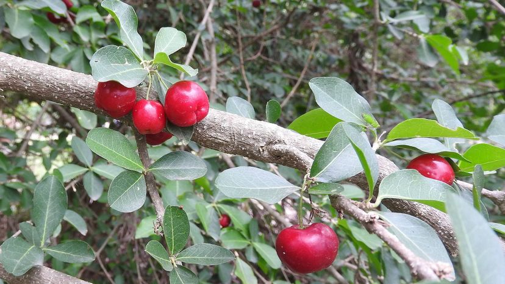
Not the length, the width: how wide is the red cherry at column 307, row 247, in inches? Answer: Approximately 0.9in.
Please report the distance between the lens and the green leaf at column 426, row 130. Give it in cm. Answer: Approximately 17.2cm.
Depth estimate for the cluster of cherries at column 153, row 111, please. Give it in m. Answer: Approximately 0.173m.
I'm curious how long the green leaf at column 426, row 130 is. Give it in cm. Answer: Approximately 3.2cm.
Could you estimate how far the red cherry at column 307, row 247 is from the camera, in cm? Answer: Approximately 16.1cm.
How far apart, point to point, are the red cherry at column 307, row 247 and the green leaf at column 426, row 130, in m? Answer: Approximately 0.062m.
